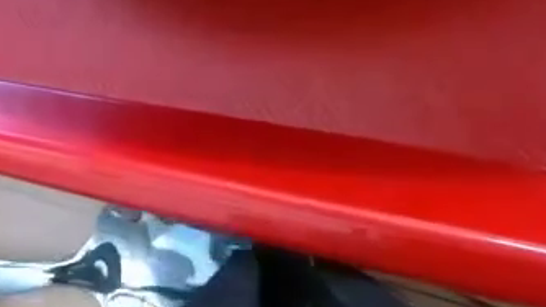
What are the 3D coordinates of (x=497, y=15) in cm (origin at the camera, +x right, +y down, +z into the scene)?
(4.1, -2.5, 10.1)

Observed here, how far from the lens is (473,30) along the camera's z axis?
101mm

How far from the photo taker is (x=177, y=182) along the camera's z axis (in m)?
0.100

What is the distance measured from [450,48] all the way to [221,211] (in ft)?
0.171

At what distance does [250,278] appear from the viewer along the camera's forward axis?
8.9cm

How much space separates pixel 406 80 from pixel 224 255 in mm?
50

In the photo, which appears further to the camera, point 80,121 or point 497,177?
point 80,121

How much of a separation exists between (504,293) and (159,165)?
6.4 cm

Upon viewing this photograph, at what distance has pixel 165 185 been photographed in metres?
0.101

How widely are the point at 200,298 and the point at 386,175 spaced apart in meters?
0.040

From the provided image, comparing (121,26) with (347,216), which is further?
(121,26)

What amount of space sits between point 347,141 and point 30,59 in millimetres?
86

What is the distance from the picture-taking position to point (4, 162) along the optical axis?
115mm

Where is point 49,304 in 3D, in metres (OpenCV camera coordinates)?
(-0.059, 0.040, 0.134)

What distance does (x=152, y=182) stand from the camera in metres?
0.102

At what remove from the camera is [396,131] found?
10.5cm

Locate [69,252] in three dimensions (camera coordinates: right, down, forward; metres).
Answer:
(-0.052, 0.025, 0.131)

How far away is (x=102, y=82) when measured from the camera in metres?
0.128

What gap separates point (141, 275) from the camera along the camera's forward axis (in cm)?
11.9

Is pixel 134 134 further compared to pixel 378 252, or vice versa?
pixel 134 134
